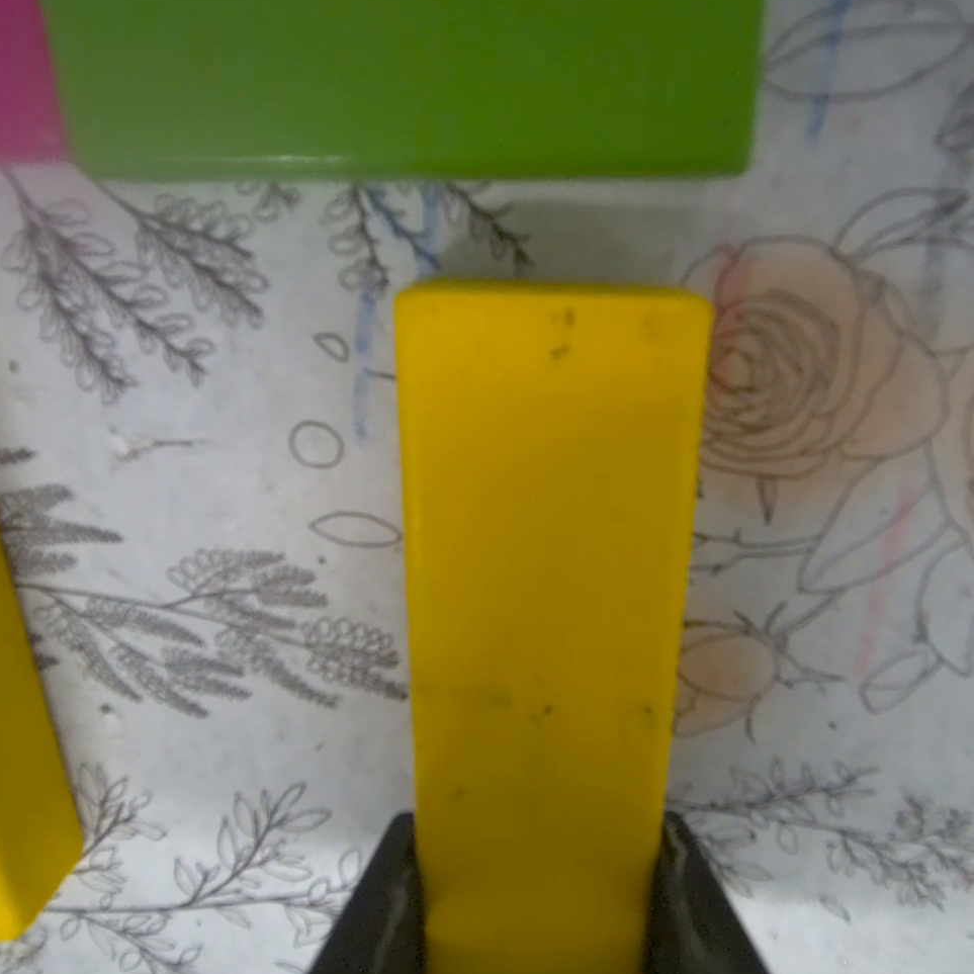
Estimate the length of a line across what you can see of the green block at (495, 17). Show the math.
Physical size: about 6.0 cm
Edges: (46, 17), (759, 17)
Apparent size = 759 - 46 = 713 px
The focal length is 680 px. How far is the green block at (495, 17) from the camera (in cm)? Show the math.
Distance = focal length * physical size / apparent size = 680 * 6.0 / 713 = 5.7 cm
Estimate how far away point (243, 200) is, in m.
0.076
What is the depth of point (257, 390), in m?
0.082
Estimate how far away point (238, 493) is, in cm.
8.6
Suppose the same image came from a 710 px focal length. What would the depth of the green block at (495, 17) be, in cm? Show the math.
Distance = focal length * physical size / apparent size = 710 * 6.0 / 713 = 6.0 cm
